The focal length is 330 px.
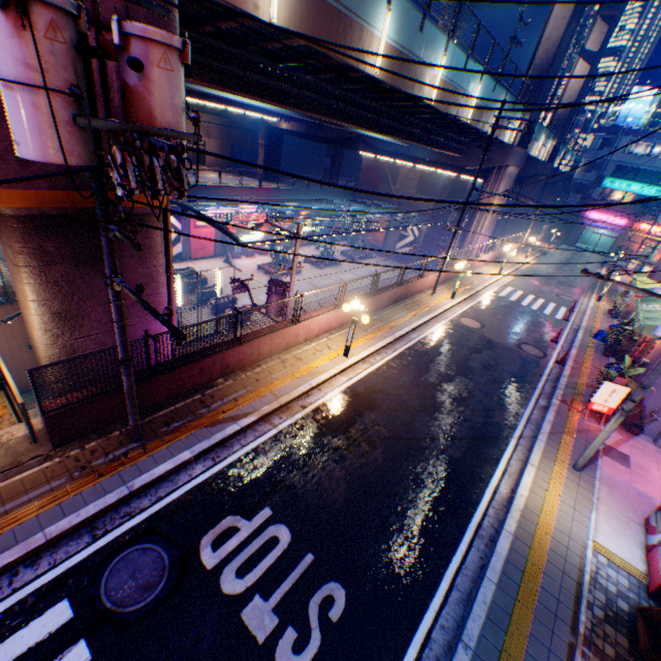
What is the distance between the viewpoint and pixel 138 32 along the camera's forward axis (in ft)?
13.0

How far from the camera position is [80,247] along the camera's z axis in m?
7.34

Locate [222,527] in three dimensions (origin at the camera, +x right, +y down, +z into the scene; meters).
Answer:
(-2.22, 4.04, 6.79)

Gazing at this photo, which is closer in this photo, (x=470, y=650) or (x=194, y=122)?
(x=194, y=122)

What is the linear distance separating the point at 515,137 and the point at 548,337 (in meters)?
18.0

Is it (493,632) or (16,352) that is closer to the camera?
(493,632)

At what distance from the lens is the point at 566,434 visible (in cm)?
1110

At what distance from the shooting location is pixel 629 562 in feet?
24.8

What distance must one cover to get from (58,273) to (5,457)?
3.97 m

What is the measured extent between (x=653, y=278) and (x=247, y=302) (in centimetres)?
2509

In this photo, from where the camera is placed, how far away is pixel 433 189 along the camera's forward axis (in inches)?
1628

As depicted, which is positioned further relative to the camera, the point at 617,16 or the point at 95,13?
the point at 617,16

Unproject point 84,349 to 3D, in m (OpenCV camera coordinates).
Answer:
(-6.26, 0.49, 8.40)

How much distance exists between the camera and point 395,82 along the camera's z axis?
13562mm

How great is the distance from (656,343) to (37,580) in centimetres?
1856

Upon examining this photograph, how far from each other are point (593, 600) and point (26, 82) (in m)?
12.2

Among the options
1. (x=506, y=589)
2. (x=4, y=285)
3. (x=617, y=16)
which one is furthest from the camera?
(x=617, y=16)

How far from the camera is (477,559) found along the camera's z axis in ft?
23.6

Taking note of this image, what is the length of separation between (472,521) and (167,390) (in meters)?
8.40

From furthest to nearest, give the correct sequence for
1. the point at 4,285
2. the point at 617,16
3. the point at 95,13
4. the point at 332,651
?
the point at 617,16 → the point at 4,285 → the point at 332,651 → the point at 95,13

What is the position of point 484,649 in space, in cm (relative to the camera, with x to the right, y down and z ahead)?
(266, 548, 569)

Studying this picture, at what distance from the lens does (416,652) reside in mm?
5648

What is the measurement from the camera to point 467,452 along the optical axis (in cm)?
984
